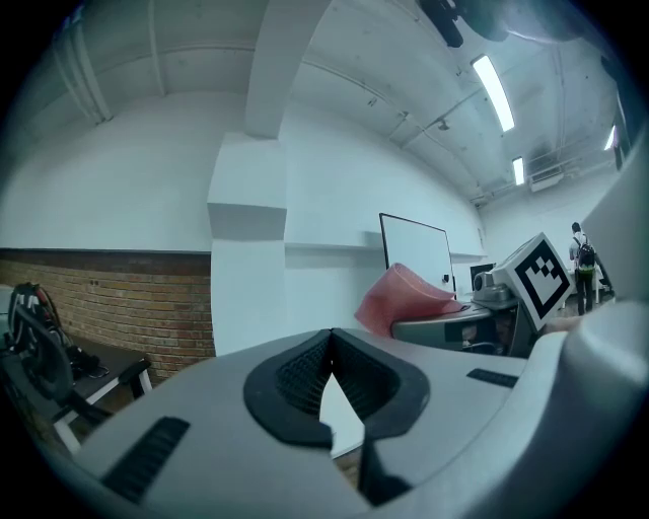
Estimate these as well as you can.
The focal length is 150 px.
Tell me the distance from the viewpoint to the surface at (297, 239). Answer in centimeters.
98.4 centimeters.
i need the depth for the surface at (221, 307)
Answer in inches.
27.6 inches.
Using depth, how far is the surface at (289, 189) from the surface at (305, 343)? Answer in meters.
1.120 meters.
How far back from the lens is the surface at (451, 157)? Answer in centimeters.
194.5 centimeters.
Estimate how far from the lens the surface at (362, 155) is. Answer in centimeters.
146.3 centimeters.
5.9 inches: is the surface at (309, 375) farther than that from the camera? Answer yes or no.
No.
